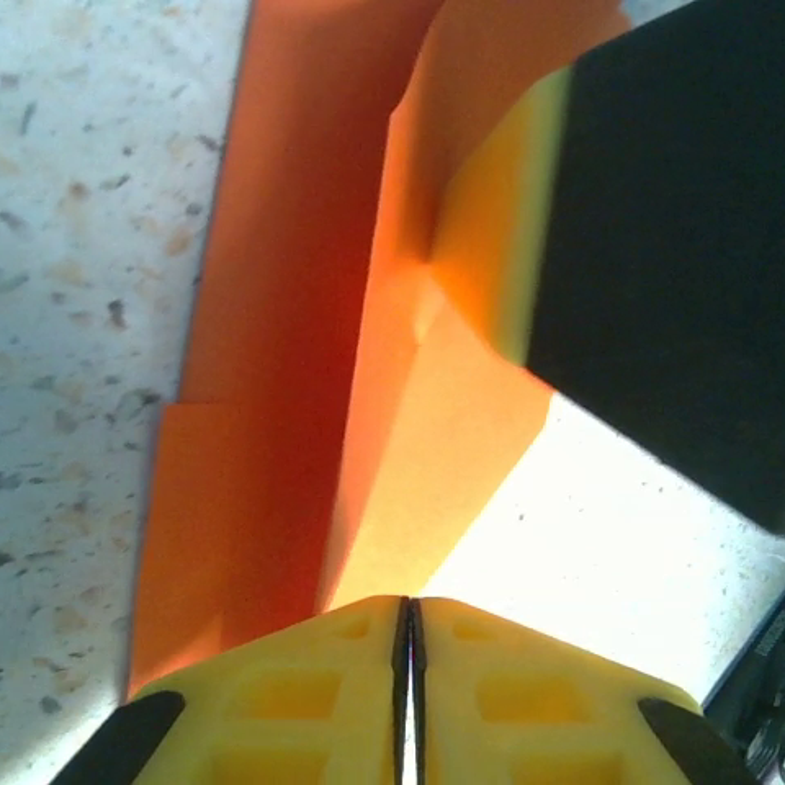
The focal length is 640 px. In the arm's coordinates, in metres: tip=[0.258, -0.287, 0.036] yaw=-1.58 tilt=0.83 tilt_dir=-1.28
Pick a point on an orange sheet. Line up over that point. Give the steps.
Orange sheet: at (251, 547)
Going straight down, the gripper lands at: (305, 563)
Error right in the image: about -0.010 m
Error up in the image: about 0.007 m
Image right, in the arm's axes = (cos(yaw), sin(yaw)) = (cos(-1.58), sin(-1.58)) = (-0.009, -1.000)
Image up, in the arm's axes = (-sin(yaw), cos(yaw)) = (1.000, -0.009)
Move = error right * image right + error up * image up = -0.010 * (-0.009, -1.000) + 0.007 * (1.000, -0.009) = (0.007, 0.010) m
New position = tip + move = (0.258, -0.287) + (0.007, 0.010) = (0.265, -0.277) m
Distance to move = sqrt(0.007^2 + 0.010^2) = 0.012 m
Lined up before moving (within 0.02 m)? 0.012 < 0.02, so yes
